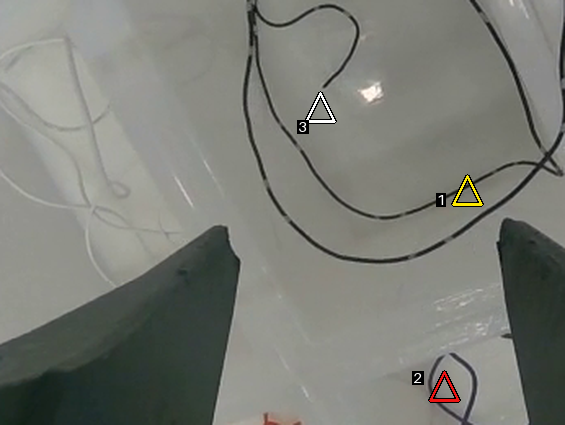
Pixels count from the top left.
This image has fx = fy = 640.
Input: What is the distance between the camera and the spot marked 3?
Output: The depth is 10.7 inches.
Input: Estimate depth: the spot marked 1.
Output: Maybe 10.5 inches.
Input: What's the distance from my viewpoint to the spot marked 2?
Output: It's 12.0 inches away.
